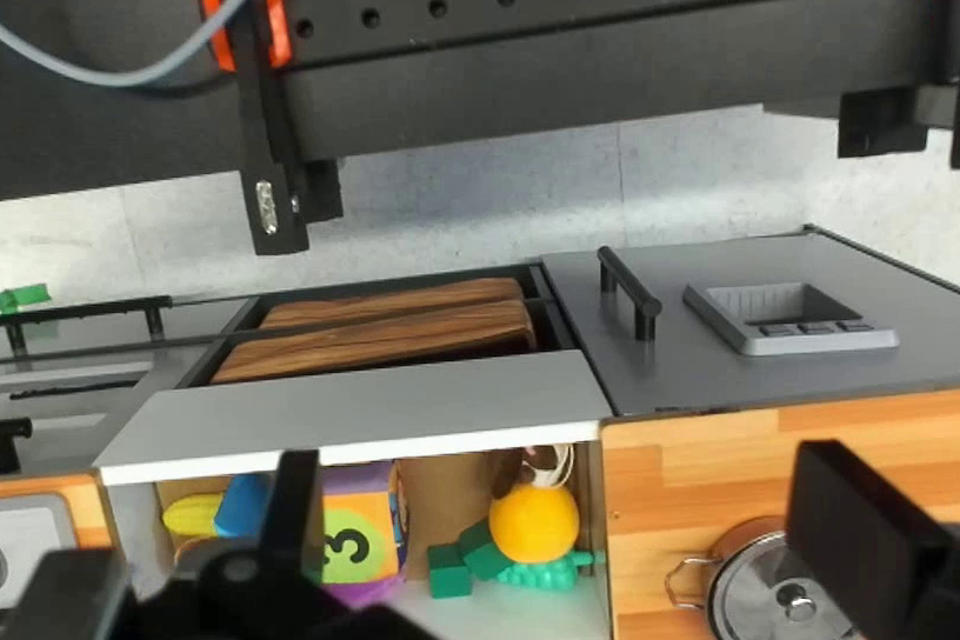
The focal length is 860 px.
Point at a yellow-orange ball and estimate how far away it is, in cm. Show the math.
Location: (533, 518)
Opposite edges: (490, 523), (579, 523)
Size in pixels = 579 - 490 = 89 px
Actual size ~ 6.5 cm
Distance from the camera = focal length * actual size / size in pixels = 860 * 6.5 / 89 = 62.8 cm
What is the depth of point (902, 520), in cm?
12.9
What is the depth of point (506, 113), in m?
0.34
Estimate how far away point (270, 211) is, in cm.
32.5
